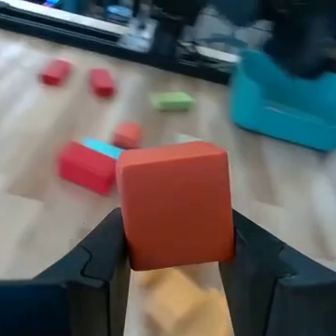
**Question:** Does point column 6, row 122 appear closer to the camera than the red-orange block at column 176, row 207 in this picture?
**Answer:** No.

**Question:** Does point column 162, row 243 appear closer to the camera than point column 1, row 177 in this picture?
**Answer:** Yes.

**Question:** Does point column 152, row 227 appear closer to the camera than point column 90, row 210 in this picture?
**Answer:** Yes.

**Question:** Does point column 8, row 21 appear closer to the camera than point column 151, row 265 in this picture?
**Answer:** No.

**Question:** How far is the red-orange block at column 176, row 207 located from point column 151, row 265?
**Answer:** Roughly 1.8 centimetres.

